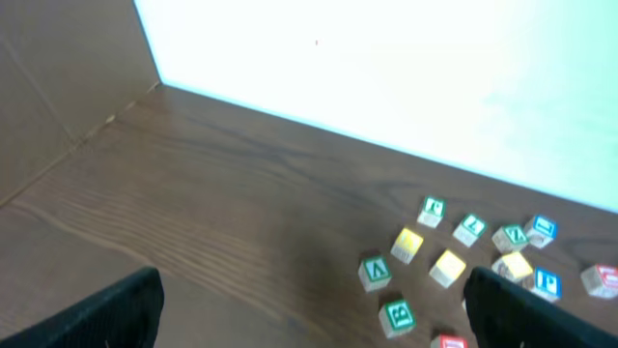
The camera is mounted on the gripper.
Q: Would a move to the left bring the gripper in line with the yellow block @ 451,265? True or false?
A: false
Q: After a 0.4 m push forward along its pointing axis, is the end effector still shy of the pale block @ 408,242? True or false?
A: false
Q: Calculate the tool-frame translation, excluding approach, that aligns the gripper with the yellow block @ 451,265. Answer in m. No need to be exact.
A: Move 0.18 m to the right and 0.21 m down.
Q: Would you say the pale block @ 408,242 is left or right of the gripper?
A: Hmm, right.
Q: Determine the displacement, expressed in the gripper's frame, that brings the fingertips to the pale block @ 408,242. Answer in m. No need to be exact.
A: Measured from the fingertips in the gripper's own frame, the pale block @ 408,242 lies 0.13 m to the right, 0.20 m down and 0.27 m forward.
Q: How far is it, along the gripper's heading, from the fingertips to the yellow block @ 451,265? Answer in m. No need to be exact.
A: That'd be 0.24 m.
